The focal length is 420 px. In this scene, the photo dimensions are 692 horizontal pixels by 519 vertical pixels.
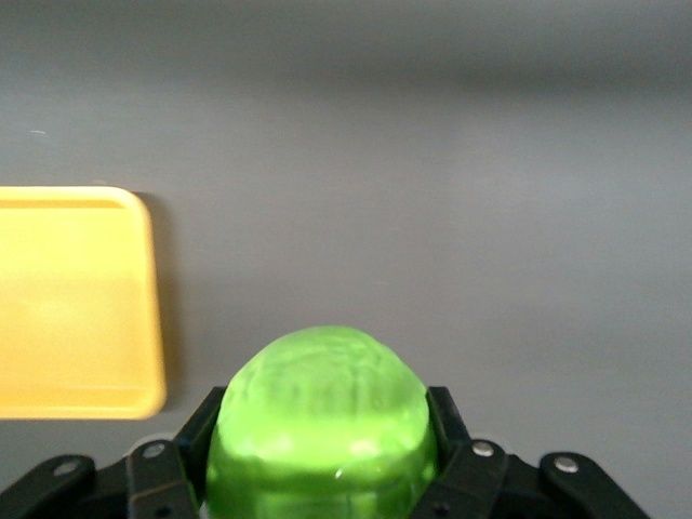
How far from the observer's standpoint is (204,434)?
0.419ft

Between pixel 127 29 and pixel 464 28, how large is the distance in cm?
35.2

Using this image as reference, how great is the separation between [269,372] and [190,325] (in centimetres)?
40.4

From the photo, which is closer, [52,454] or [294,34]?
[294,34]

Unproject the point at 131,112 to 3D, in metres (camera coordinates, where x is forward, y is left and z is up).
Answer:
(0.447, 0.234, 0.160)

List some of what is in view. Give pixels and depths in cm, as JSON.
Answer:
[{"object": "tray", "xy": [76, 313], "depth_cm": 48.1}, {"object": "apple", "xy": [320, 427], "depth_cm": 10.3}]

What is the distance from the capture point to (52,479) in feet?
0.32

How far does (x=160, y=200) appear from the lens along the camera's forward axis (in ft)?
1.51

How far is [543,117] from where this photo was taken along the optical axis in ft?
1.46

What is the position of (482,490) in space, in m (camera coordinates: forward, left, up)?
(0.090, -0.029, -0.050)

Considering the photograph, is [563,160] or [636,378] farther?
[636,378]

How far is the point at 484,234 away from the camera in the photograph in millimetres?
466

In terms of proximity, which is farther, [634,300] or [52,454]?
[52,454]

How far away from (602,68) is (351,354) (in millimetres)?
474

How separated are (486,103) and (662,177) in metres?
0.21

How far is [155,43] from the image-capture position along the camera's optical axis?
17.15 inches

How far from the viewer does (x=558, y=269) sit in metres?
0.47

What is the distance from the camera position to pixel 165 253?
0.47 metres
